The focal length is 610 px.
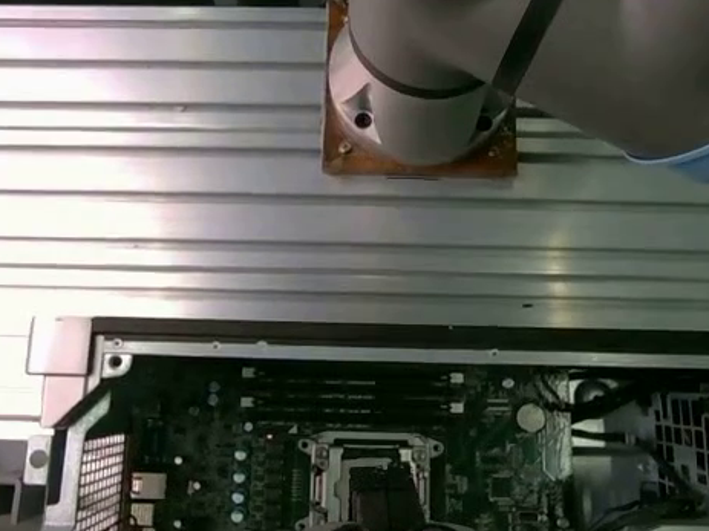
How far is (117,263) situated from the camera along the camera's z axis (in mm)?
487

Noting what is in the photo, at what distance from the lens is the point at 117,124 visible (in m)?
0.511

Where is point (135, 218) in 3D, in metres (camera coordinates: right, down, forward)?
(-0.180, -0.039, 0.495)

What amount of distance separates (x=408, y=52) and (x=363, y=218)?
0.532 ft

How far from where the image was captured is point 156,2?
147.1 centimetres

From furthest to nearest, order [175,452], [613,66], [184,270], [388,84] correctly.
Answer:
[184,270] → [175,452] → [388,84] → [613,66]

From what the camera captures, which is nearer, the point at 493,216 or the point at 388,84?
the point at 388,84

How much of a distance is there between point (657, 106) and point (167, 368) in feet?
1.092

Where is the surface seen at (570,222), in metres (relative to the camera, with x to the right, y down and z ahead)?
(0.175, -0.035, 0.493)

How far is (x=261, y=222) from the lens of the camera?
493 millimetres

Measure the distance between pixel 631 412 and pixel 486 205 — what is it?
192mm

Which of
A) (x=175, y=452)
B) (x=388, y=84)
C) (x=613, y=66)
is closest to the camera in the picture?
(x=613, y=66)

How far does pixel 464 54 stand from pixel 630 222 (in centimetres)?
23.9

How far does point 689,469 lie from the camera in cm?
39.5

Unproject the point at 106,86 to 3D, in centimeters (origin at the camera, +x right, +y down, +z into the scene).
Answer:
(-21.4, -15.5, 51.8)

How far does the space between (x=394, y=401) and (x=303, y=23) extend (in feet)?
1.089

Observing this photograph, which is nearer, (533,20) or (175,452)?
(533,20)

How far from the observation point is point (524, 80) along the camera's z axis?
0.334 m

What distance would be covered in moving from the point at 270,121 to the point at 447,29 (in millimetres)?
223

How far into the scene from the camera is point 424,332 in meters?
0.301

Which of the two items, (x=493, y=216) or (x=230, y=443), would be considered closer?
(x=230, y=443)

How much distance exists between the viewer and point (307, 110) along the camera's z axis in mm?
513

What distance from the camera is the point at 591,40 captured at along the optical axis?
0.294 meters
